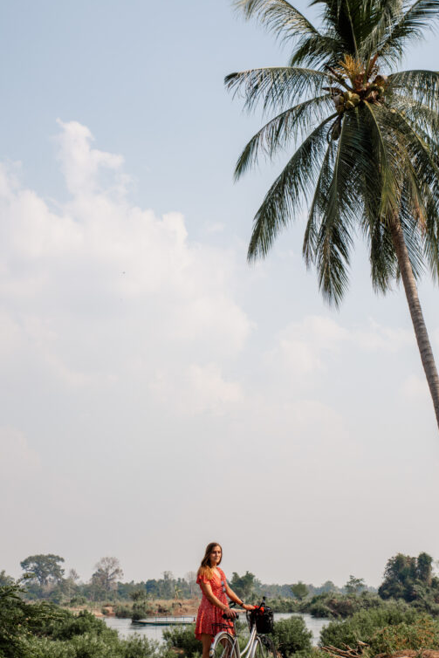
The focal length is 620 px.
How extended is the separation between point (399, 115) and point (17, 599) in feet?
39.4

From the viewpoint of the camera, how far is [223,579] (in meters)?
7.97

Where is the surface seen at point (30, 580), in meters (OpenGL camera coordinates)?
(-3.45, -4.58, -11.85)

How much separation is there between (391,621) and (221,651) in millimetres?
10470

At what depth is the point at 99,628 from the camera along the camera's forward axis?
16.9m

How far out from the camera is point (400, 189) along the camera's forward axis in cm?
1302

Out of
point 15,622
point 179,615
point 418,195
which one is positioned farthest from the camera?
point 179,615

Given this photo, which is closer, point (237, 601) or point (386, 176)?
point (237, 601)

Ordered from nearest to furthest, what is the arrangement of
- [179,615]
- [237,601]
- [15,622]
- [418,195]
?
[237,601] < [15,622] < [418,195] < [179,615]

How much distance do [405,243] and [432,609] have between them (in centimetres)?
2838

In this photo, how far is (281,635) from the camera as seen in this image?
1600 centimetres

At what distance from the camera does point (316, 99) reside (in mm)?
13608

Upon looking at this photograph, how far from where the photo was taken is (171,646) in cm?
1580

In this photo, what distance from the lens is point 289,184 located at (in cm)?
1380

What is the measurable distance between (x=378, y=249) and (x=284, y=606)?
33.6 metres

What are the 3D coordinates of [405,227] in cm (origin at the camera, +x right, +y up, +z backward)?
(425, 234, -1398)

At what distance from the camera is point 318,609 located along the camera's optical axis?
36.2 meters

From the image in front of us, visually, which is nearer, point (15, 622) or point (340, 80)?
point (15, 622)

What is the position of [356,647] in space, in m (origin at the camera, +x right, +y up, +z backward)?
(3.16, -7.29, -14.58)

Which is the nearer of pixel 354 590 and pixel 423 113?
pixel 423 113

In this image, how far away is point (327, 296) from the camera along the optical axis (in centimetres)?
1332

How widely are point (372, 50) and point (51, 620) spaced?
13.0 meters

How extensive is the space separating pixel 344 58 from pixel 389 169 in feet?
10.8
